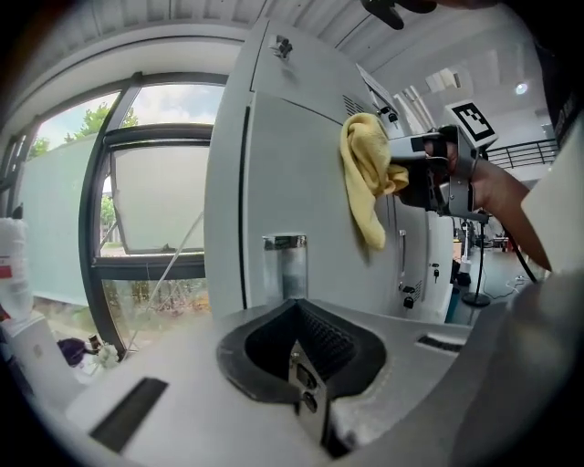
- depth to point (386, 294): 225 millimetres.
- point (390, 239) camera depth: 232 millimetres.
- point (172, 254) z distance from camera: 634 millimetres.
- nearer the camera, point (309, 162) or point (244, 146): Point (244, 146).
